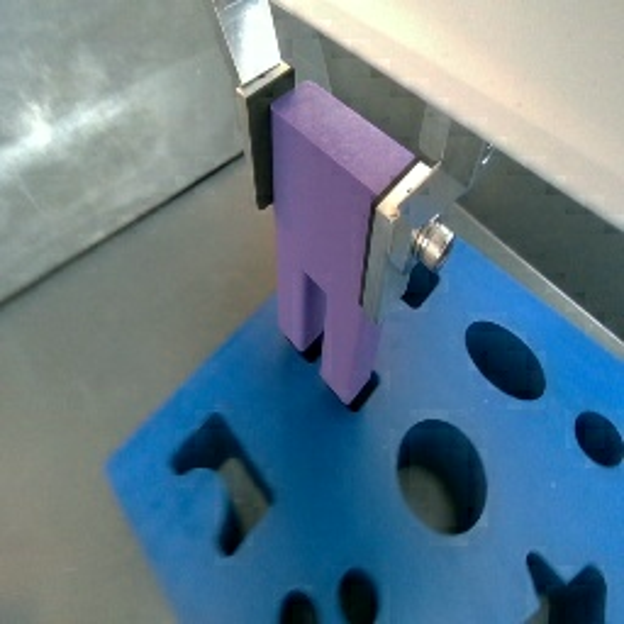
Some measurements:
Question: The spot seen at (335, 240) is how far from the camera? (in centimetres) Tell me briefly.
Answer: Maybe 13.7 cm.

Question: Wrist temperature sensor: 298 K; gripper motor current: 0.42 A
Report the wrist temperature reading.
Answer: The wrist temperature reading is 298 K.

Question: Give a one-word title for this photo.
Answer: Insertion

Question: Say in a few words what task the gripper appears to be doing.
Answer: inserting a shape into a board

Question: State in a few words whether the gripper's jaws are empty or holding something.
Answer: holding an object

